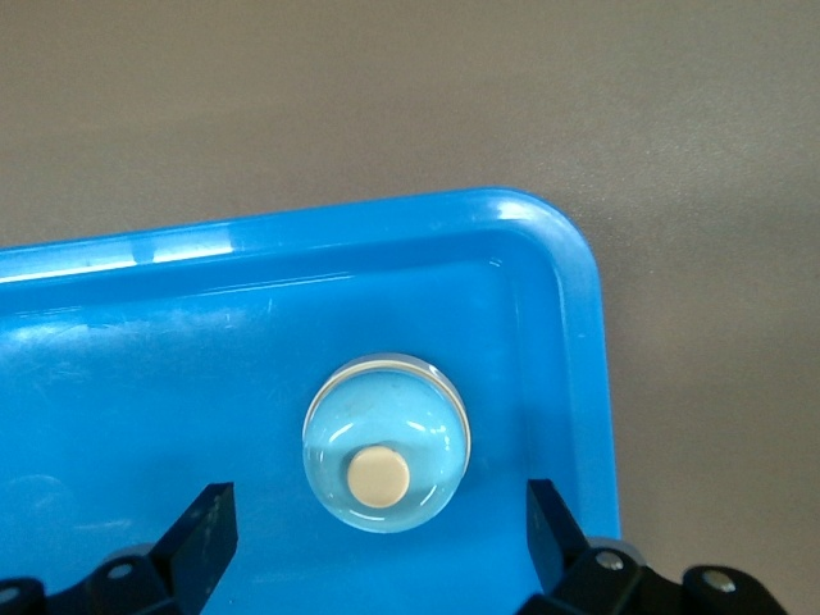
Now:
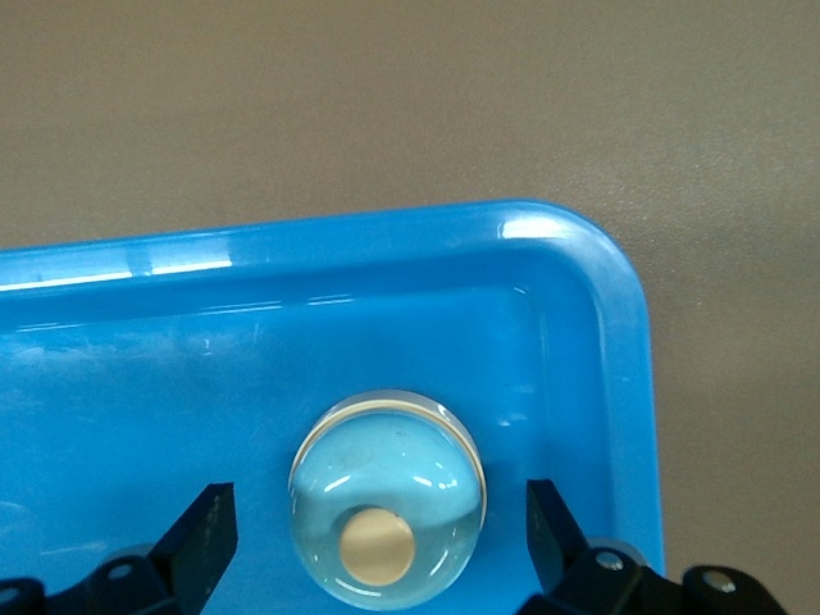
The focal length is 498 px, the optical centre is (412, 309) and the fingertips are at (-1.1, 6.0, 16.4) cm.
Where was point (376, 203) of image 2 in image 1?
[370, 191]
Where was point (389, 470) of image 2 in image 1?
[388, 416]
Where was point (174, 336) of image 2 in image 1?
[198, 312]
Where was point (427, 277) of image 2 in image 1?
[416, 255]
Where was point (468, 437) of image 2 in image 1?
[454, 391]
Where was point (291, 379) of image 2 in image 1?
[301, 346]
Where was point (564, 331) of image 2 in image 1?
[533, 299]
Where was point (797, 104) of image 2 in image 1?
[734, 96]
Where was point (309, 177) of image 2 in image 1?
[311, 170]
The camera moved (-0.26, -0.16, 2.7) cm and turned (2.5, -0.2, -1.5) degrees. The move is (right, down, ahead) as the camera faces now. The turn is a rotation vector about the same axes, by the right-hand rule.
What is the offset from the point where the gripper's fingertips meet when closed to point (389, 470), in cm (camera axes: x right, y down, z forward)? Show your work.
In image 1: (388, 416)
Lens distortion: small
Corrected for the turn = (388, 416) rotated by (-2.5, 0.2, 1.5) degrees = (386, 438)
Parallax in y = 438 − 470 = -32 px
Pixels from centre = 438 − 309 = 129 px
Depth = (focal length × move down − pixels from centre × move ahead) ÷ parallax = (498 × (-0.16) − 129 × 2.7) ÷ (-32) = (-79.68 − 348.3) ÷ (-32) = -427.98 ÷ (-32) = 13.4 cm
Right of the camera = (x − centre x) × depth ÷ focal length = (389 − 412) × 13.4 ÷ 498 = -0.6 cm
Down from the camera = (y − centre y) × depth ÷ focal length = (470 − 309) × 13.4 ÷ 498 = 4.3 cm
From the fingertips = (right, down, depth) − fingertips = (-0.6, 4.3, 13.4) − (-1.1, 6.0, 16.4) = (0.5, -1.7, -3.0) cm
Would the fingertips close on that exact spot? no
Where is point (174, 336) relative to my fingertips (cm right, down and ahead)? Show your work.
In image 1: (198, 312)
Lens distortion: small
Corrected for the turn = (198, 312) rotated by (-2.5, 0.2, 1.5) degrees = (200, 328)
Parallax in x = 200 − 174 = 26 px
Pixels from centre = 200 − 412 = -212 px
Depth = (focal length × move right − pixels from centre × move ahead) ÷ parallax = (498 × (-0.26) − (-212) × 2.7) ÷ 26 = (-129.48 − (-572.4)) ÷ 26 = 442.92 ÷ 26 = 17.0 cm
Right of the camera = (x − centre x) × depth ÷ focal length = (174 − 412) × 17.0 ÷ 498 = -8.1 cm
Down from the camera = (y − centre y) × depth ÷ focal length = (336 − 309) × 17.0 ÷ 498 = 0.9 cm
From the fingertips = (right, down, depth) − fingertips = (-8.1, 0.9, 17.0) − (-1.1, 6.0, 16.4) = (-7.0, -5.1, 0.6) cm
Would the fingertips close on that exact spot? no
